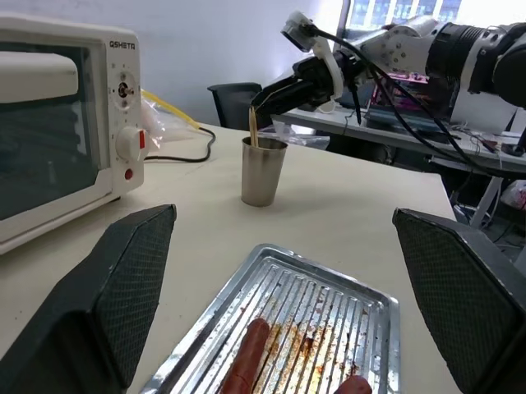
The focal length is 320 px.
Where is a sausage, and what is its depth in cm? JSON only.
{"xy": [238, 382], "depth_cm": 19.7}
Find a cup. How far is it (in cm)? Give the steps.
Pixel: (264, 160)
Edges: (263, 206), (265, 138)
Apparent span = √((265 − 263)² + (206 − 138)²) = 68 px
Physical span ≈ 9.5 cm
Depth = focal length × physical span / apparent span = 320 × 9.5 / 68 = 44.7 cm
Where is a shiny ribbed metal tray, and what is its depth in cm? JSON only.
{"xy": [334, 327], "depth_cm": 25.5}
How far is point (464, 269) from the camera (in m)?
0.068
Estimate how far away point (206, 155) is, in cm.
61.2
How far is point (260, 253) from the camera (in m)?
0.331
